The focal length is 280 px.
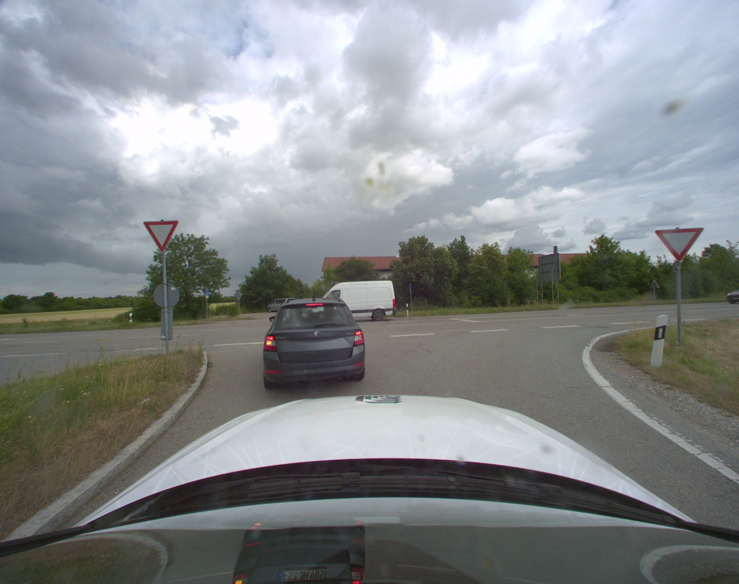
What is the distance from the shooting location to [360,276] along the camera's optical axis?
3660cm

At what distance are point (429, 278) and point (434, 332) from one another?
19094 mm

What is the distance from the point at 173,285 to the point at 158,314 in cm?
379

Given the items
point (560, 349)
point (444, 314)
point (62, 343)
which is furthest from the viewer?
point (444, 314)

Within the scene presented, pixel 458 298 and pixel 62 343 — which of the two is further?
pixel 458 298

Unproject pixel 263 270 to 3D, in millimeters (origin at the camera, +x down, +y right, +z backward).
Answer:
(-2932, -16928, -42144)

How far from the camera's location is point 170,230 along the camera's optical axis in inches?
258

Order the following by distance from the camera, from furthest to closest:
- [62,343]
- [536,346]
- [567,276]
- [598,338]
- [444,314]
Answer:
1. [567,276]
2. [444,314]
3. [62,343]
4. [598,338]
5. [536,346]

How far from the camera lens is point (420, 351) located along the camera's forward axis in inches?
284

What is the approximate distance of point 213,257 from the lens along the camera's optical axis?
2904cm

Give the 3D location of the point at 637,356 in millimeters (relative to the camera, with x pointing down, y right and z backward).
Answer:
(1300, 5221, -5503)

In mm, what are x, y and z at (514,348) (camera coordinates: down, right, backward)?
(1474, 3619, -7157)

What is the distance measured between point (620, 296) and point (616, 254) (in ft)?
15.9

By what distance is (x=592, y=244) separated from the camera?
35.3 meters

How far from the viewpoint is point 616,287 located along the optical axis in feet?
112

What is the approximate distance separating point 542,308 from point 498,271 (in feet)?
45.6

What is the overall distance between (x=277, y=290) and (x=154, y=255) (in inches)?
893

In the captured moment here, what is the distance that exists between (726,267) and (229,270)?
62.7m

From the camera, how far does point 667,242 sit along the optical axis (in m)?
6.38

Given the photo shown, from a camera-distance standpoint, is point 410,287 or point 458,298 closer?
point 410,287

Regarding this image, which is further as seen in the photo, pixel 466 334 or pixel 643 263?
pixel 643 263

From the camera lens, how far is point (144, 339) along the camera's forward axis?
39.6 ft

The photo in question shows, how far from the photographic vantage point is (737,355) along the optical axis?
18.9ft
